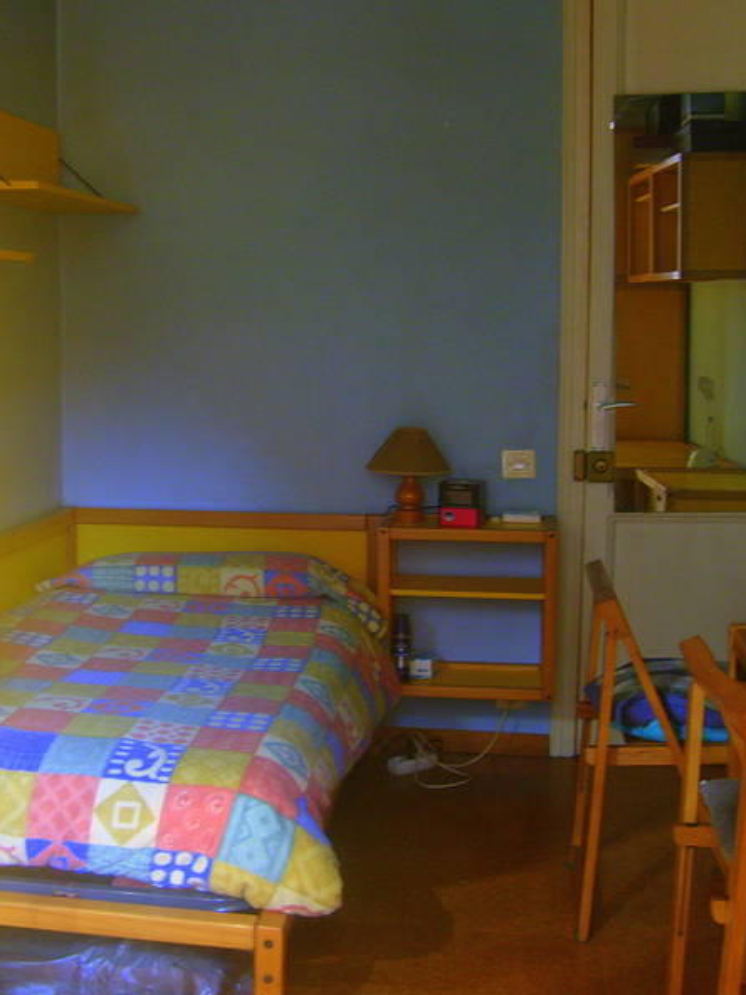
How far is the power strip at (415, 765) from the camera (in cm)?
403.8
